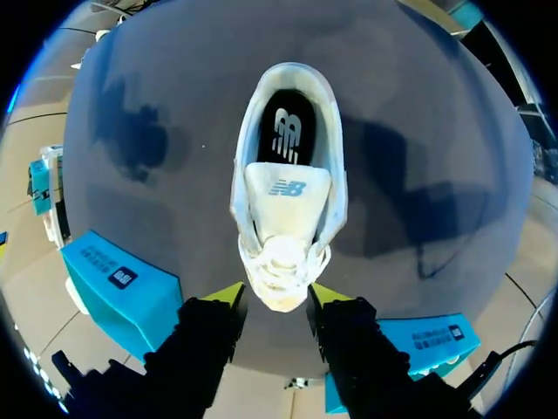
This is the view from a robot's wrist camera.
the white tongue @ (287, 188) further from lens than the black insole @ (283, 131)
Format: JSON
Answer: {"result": false}
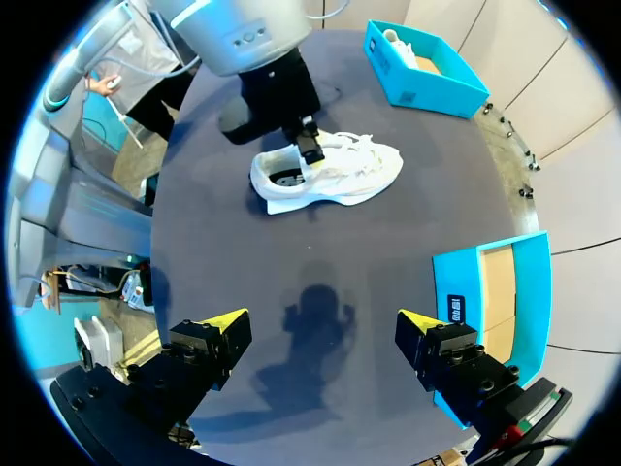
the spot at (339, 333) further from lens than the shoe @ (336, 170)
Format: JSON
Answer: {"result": true}
